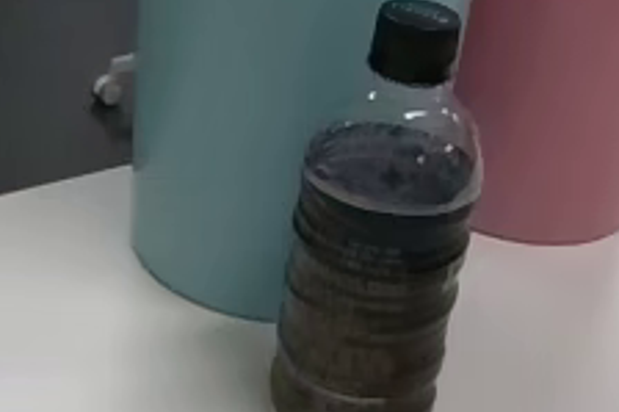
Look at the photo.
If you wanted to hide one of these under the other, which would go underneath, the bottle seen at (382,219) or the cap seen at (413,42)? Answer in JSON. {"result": "the cap"}
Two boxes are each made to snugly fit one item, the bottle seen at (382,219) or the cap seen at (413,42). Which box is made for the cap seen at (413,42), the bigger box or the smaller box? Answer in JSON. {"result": "the smaller box"}
